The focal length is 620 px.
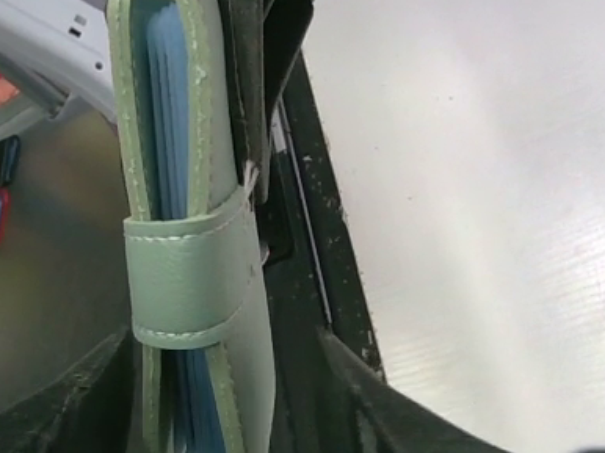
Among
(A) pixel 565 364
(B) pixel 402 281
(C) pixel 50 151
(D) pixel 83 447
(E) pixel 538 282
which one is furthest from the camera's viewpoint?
(C) pixel 50 151

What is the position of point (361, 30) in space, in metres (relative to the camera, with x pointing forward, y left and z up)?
(0.594, -0.054, 0.182)

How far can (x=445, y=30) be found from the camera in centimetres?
54.7

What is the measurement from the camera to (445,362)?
41.8cm

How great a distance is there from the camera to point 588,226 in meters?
0.417

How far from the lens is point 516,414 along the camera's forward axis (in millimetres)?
384

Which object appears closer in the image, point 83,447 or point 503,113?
point 83,447

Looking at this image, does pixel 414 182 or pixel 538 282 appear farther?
pixel 414 182

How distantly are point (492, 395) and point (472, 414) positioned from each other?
1.8 centimetres

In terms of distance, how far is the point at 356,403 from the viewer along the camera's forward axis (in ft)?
0.319

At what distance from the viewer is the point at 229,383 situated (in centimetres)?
10.3

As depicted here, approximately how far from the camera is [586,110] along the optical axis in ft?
1.494

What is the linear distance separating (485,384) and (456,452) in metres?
0.345

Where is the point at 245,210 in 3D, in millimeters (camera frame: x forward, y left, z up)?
(109, 10, 3)

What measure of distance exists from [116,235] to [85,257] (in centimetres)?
4.4

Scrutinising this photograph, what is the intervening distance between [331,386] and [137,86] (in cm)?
6.1

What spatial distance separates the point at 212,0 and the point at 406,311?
1.208 feet

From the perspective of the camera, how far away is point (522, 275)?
16.62 inches

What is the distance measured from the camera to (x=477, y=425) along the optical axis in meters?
0.391

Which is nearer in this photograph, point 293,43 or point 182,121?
point 182,121

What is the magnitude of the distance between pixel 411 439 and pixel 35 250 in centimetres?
67.8

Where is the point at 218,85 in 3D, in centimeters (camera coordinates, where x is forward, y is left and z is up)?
(10.0, 1.4, 2.3)

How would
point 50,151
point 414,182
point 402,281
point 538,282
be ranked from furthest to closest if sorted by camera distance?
point 50,151
point 414,182
point 402,281
point 538,282
